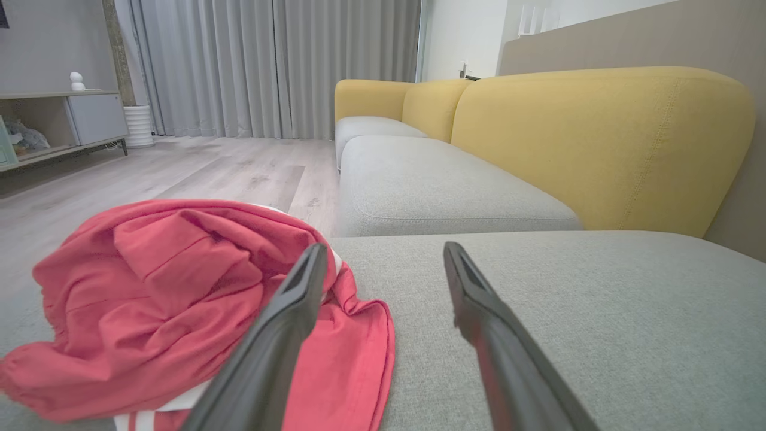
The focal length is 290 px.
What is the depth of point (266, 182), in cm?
184.0
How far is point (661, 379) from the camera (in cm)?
21.2
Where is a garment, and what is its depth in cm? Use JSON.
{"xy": [149, 299], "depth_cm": 17.4}
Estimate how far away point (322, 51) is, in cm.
310.7
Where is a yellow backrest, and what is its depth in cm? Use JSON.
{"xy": [599, 137], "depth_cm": 70.7}
